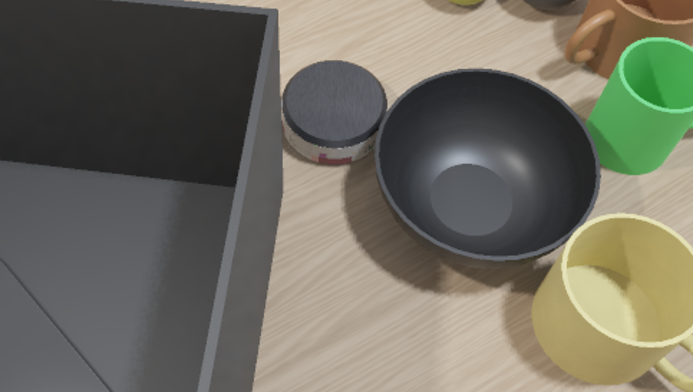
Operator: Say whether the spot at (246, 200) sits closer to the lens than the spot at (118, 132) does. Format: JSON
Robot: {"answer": true}
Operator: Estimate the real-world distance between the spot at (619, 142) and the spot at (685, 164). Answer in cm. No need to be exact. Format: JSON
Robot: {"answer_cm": 7}
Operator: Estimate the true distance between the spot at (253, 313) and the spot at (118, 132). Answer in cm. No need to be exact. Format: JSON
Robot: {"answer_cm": 18}
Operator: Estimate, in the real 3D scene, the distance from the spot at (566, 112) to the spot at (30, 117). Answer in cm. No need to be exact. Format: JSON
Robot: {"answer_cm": 40}
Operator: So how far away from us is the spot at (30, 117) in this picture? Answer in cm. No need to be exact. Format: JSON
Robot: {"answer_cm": 61}
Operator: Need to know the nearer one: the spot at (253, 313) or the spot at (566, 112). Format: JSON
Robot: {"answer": "spot at (253, 313)"}
